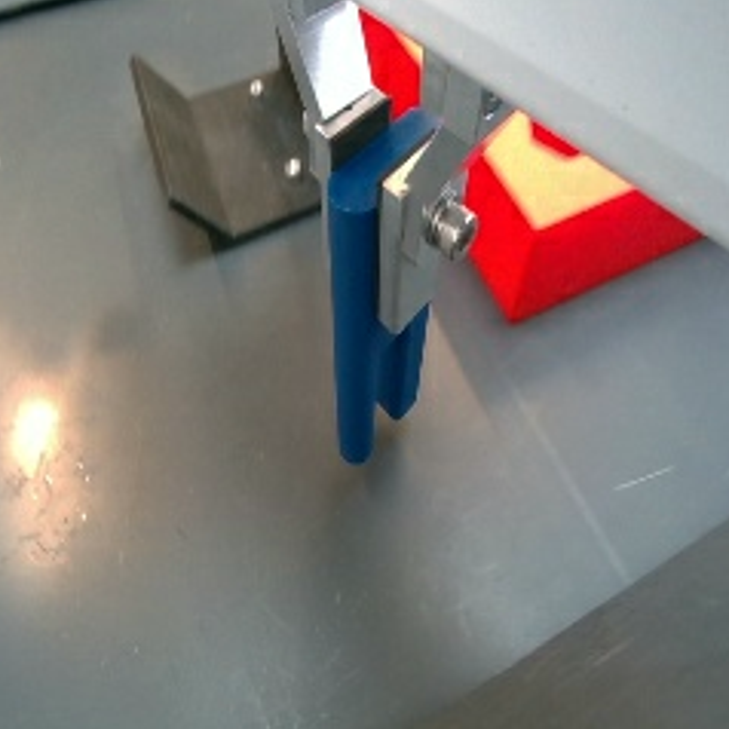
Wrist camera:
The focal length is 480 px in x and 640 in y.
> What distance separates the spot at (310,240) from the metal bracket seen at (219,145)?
3.5 in
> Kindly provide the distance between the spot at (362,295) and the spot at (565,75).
3.4 in
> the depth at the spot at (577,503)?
8.0 in
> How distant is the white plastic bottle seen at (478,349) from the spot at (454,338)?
no white plastic bottle in this image
